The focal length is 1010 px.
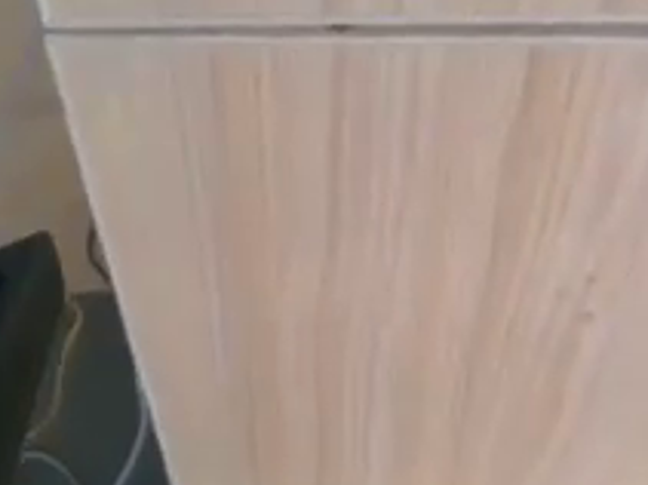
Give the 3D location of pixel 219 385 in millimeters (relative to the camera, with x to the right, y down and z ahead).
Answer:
(-51, 71, 497)

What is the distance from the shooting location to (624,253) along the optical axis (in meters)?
0.400

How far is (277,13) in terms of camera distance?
1.080 feet

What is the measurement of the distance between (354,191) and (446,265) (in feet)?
0.184

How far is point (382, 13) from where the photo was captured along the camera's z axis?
1.076 feet

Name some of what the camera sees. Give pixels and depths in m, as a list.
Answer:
- drawer fronts (631, 213): 0.382 m

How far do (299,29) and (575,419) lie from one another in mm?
275

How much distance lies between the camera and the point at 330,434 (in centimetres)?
53.0

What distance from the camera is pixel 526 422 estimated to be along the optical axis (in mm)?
512

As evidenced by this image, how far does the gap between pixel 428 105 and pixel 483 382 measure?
0.177 meters

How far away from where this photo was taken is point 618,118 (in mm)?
346

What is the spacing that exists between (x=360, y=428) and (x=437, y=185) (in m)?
0.189

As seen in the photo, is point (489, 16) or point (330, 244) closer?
point (489, 16)

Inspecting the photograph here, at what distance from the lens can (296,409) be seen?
1.674 ft

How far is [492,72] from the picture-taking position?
33.9 cm

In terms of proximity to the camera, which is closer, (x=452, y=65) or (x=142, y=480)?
(x=452, y=65)

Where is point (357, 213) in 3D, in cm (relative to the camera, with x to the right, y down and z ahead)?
(1.4, -1.1, 39.5)

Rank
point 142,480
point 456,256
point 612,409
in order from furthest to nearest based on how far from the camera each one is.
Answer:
point 142,480, point 612,409, point 456,256
